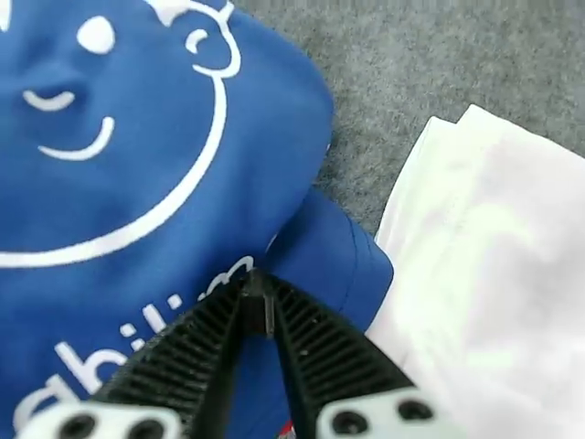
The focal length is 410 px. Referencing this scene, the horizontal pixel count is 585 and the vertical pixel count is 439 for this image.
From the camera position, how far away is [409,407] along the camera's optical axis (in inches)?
3.05

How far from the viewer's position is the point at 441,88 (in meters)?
0.179

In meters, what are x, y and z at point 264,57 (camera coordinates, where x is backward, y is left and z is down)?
(-0.132, 0.006, -0.050)

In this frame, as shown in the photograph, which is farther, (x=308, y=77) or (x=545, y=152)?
(x=545, y=152)

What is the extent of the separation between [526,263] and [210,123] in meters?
0.153

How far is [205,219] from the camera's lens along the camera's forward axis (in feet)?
0.355

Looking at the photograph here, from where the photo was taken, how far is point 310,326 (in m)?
0.101

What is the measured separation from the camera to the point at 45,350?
93 mm

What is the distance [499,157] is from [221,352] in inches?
5.96

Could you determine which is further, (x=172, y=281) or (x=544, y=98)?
(x=544, y=98)

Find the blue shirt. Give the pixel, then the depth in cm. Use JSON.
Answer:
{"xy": [138, 183], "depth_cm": 10.5}

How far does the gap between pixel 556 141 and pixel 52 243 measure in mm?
198

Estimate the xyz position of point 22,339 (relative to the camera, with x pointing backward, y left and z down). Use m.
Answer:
(-0.090, 0.057, 0.027)

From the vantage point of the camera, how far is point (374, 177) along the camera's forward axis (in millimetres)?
183

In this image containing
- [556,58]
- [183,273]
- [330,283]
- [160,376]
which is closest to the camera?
[160,376]

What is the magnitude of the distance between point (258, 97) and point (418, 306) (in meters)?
0.122

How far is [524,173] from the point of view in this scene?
18.3 cm

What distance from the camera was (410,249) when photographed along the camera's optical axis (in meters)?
0.187
